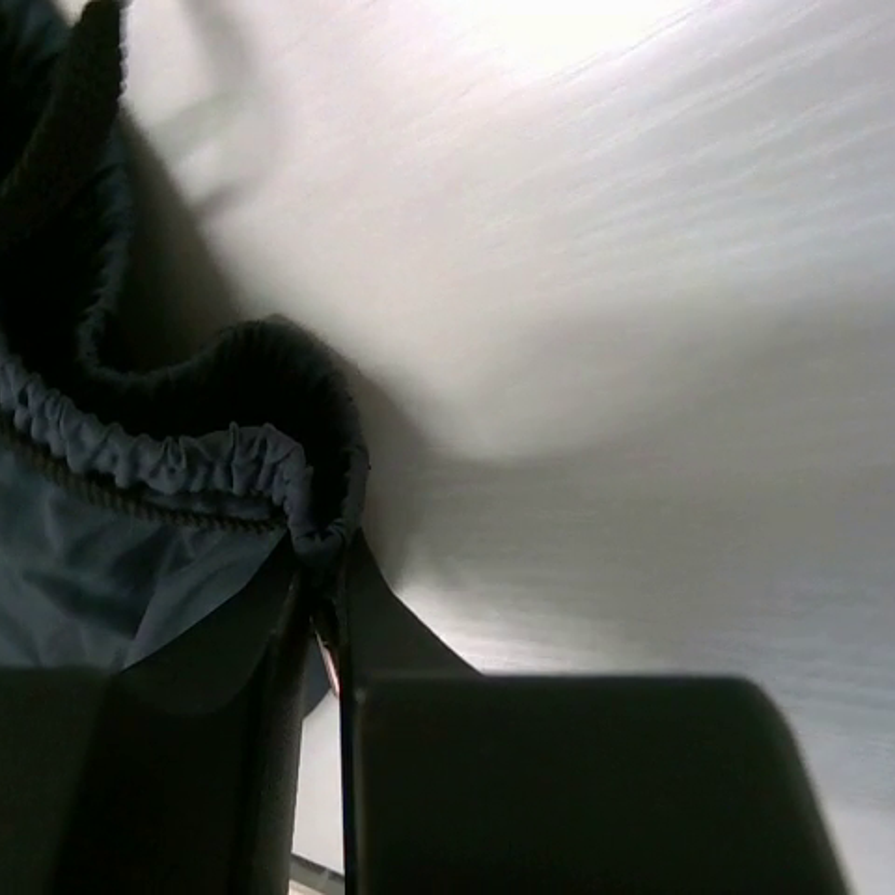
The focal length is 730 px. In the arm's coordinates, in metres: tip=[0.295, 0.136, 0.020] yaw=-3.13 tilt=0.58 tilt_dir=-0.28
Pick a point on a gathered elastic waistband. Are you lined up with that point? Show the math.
Gathered elastic waistband: at (191, 457)
Going straight down, the gripper lands at: (358, 505)
Gap right in the image ≈ -0.026 m
Gap up in the image ≈ 0.016 m
Image right, in the arm's axes = (cos(yaw), sin(yaw)) = (cos(-3.13), sin(-3.13)) = (-1.000, -0.012)
Image up, in the arm's axes = (-sin(yaw), cos(yaw)) = (0.012, -1.000)
Move = gap right · image right + gap up · image up = -0.026 · (-1.000, -0.012) + 0.016 · (0.012, -1.000) = (0.026, -0.016) m
Goal = tip + move = (0.295, 0.136) + (0.026, -0.016) = (0.321, 0.120) m
Length of the move = √(0.026² + (-0.016)²) = 0.031 m
Lined up (within 0.02 m)? 0.031 ≥ 0.02, so no
